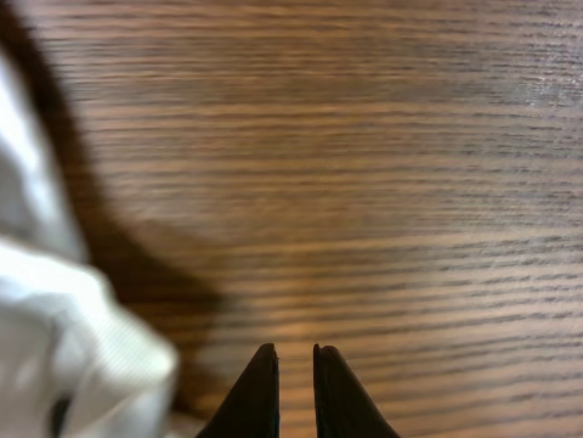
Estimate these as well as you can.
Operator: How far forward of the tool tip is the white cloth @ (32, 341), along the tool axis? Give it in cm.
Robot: 0.9cm.
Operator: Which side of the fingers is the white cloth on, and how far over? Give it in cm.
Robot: Left: 7.3cm.
